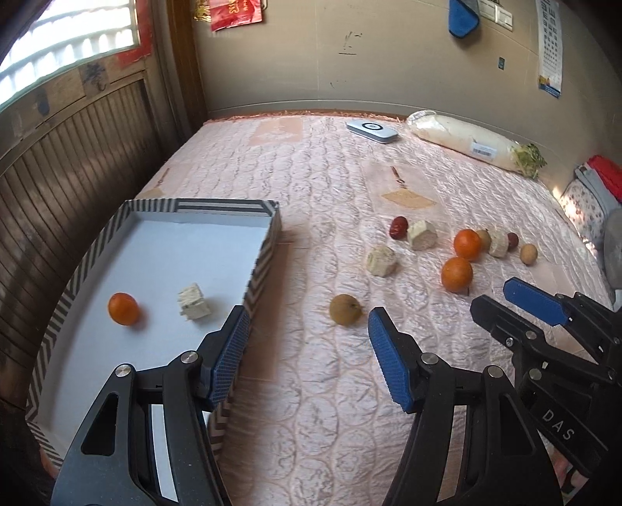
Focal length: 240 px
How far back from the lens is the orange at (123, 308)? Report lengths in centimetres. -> 16.3 cm
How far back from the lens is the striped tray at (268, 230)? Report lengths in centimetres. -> 20.1 cm
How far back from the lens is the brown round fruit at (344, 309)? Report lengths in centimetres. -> 17.2 cm
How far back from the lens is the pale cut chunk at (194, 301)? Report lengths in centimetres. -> 16.7 cm
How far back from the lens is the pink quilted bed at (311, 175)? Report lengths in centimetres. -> 32.4 cm
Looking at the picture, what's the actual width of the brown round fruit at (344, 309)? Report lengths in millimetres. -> 26 mm
